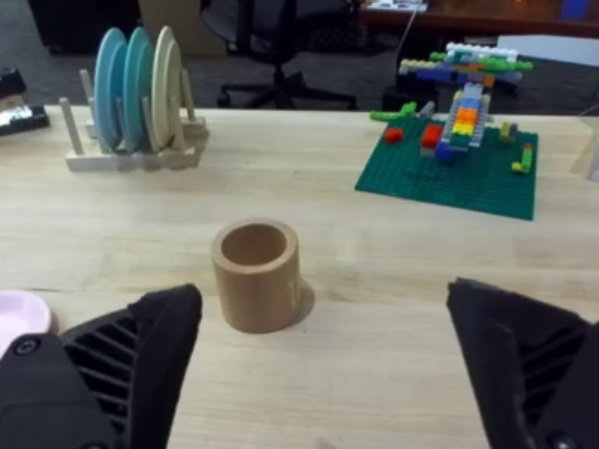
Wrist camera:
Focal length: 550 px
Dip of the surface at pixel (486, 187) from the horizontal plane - 1°
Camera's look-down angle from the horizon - 37°
